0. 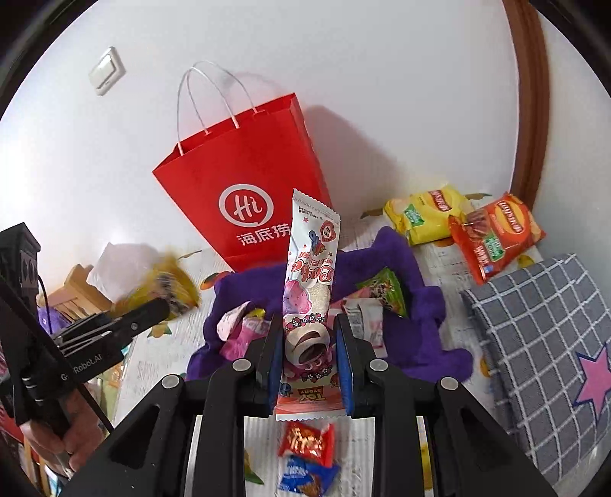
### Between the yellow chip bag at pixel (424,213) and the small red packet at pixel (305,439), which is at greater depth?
the yellow chip bag

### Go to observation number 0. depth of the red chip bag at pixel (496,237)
~11.1 in

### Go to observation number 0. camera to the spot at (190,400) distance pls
~2.5 in

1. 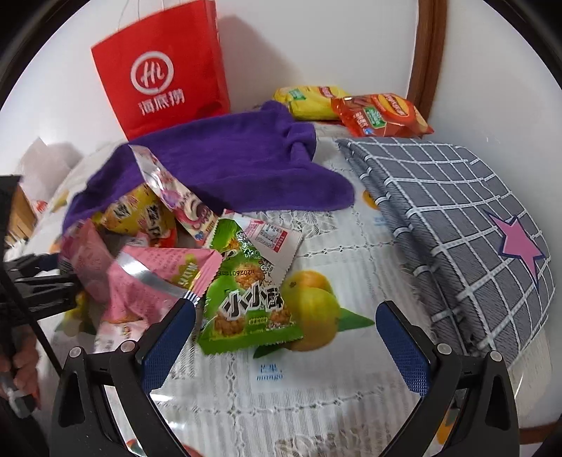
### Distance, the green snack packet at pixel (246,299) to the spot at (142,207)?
~5.1 in

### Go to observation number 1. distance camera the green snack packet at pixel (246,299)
~4.7 in

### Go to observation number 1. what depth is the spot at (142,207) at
~6.4 in

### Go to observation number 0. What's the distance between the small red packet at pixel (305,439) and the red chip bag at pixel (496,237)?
~15.3 in

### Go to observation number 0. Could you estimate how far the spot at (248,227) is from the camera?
~14.7 in

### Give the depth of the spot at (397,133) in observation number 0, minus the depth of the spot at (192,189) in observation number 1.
6.8 in

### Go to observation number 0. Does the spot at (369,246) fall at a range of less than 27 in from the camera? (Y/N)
Y

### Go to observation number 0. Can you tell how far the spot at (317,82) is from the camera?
~11.8 in

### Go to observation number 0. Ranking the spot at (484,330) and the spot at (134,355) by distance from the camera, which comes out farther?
the spot at (134,355)

